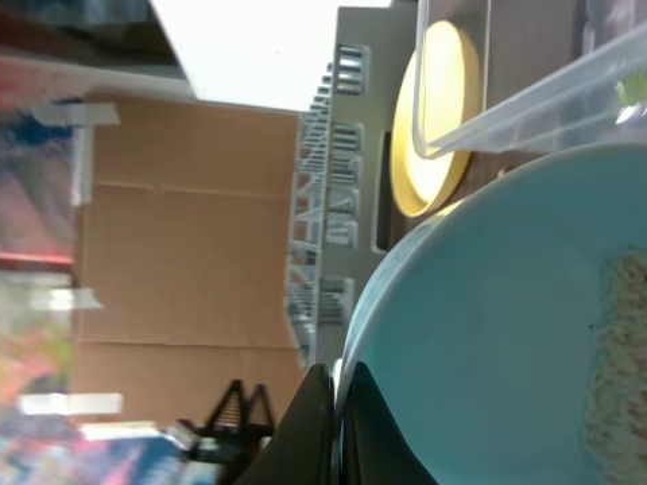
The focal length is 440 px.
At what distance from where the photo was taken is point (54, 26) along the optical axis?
102.0 cm

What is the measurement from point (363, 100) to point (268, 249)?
63.7cm

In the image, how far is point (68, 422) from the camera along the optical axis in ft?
3.505

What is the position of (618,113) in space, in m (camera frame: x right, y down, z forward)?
(0.107, -0.047, 0.155)

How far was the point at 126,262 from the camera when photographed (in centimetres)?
106.2

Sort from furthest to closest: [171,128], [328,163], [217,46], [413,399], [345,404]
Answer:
1. [171,128]
2. [217,46]
3. [328,163]
4. [413,399]
5. [345,404]

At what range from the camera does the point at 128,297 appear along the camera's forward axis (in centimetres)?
106.8

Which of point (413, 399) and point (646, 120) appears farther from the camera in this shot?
point (646, 120)

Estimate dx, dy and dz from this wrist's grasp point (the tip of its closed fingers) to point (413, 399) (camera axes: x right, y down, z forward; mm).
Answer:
(25, 12, 33)

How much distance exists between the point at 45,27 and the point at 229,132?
480 mm

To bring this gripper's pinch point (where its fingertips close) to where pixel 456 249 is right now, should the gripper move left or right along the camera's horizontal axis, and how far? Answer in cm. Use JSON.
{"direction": "right", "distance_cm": 3.5}

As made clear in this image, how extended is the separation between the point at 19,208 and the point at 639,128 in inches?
47.33

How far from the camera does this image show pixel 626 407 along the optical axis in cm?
13.2

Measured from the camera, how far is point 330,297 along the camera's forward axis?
21.01 inches

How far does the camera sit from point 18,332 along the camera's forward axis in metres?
1.042

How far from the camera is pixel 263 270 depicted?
1105mm

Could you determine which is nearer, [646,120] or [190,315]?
[646,120]

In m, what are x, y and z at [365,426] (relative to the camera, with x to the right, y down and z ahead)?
(0.007, 0.030, 0.071)

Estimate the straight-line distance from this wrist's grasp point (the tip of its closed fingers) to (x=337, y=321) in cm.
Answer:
44.2

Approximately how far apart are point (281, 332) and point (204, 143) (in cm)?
50.6

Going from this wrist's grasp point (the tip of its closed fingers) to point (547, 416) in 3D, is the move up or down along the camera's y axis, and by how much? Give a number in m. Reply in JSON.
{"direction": "down", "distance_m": 0.024}

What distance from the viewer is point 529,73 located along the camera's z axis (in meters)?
0.282

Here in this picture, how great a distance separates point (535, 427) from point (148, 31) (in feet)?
3.842

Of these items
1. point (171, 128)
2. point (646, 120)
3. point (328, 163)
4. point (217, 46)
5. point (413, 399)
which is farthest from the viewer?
point (171, 128)

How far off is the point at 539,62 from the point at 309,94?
28.18 inches

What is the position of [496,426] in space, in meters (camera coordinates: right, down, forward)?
(0.056, 0.060, 0.140)

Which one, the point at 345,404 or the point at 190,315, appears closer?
the point at 345,404
